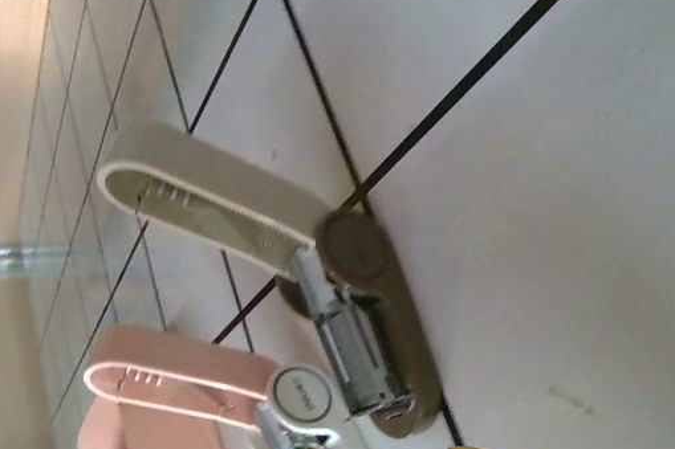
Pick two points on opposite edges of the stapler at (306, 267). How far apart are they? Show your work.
True size ≈ 10.2 cm
Opposite edges: (142, 123), (440, 386)
Size in the image = sqrt((440 - 142)^2 + (386 - 123)^2) = 397 px
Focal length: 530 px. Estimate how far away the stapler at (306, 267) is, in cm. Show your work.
Distance from the camera = focal length * true size / size in the image = 530 * 10.2 / 397 = 13.6 cm
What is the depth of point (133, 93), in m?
0.325
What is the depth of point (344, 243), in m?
0.145
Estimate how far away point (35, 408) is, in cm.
75.0
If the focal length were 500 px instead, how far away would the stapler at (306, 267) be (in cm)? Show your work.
Distance from the camera = focal length * true size / size in the image = 500 * 10.2 / 397 = 12.8 cm
